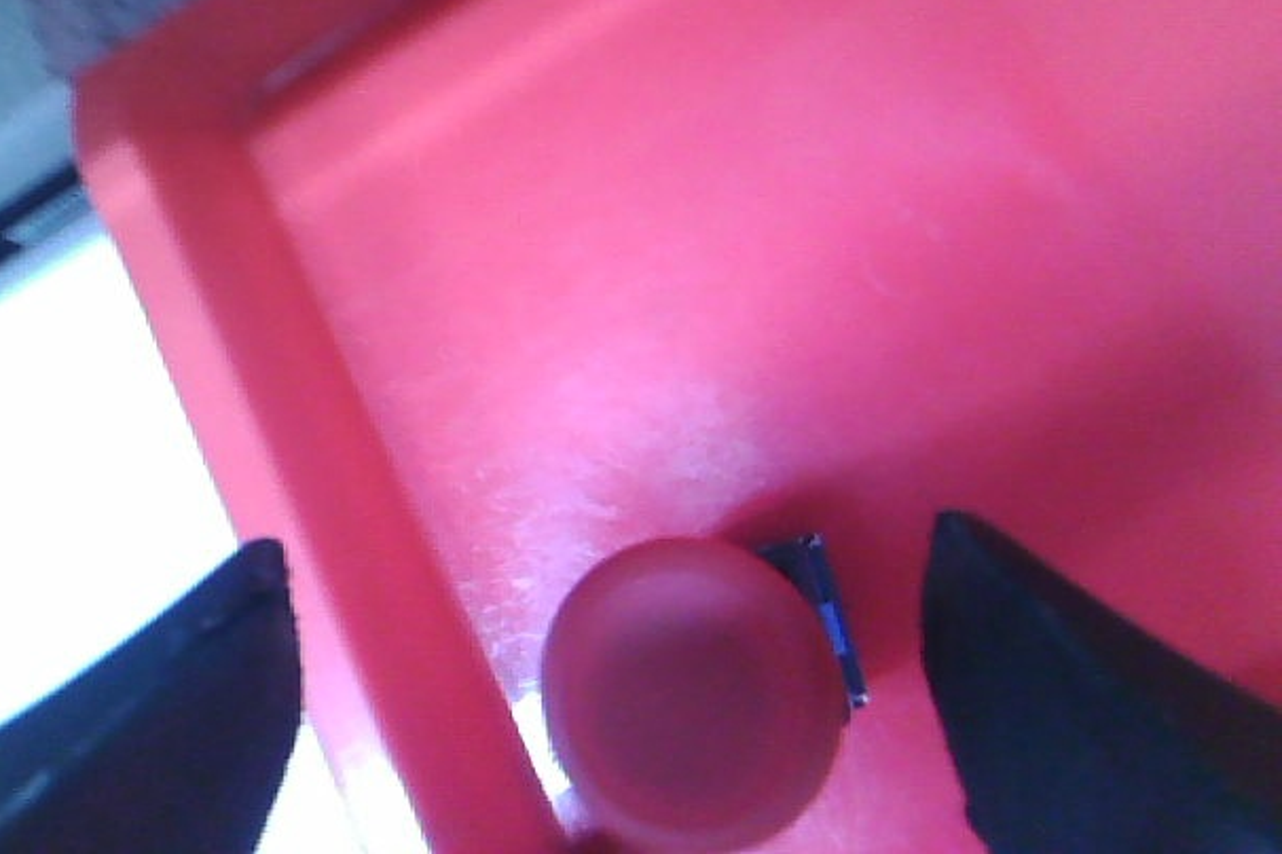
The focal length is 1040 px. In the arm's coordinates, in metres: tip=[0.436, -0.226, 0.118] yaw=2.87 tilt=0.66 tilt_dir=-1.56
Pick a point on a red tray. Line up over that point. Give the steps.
Red tray: pixel (754, 189)
Going straight down, the gripper lands at: (651, 607)
Offset right in the image ≈ 0.011 m
Offset up in the image ≈ 0.083 m
Image right, in the arm's axes = (cos(yaw), sin(yaw)) = (cos(2.87), sin(2.87)) = (-0.963, 0.268)
Image up, in the arm's axes = (-sin(yaw), cos(yaw)) = (-0.268, -0.963)
Move = offset right · image right + offset up · image up = 0.011 · (-0.963, 0.268) + 0.083 · (-0.268, -0.963) = (-0.033, -0.077) m
Target = tip + move = (0.436, -0.226) + (-0.033, -0.077) = (0.403, -0.303) m
Distance to move = √((-0.033)² + (-0.077)²) = 0.084 m
Already lined up (within 0.02 m)? 0.084 ≥ 0.02, so no
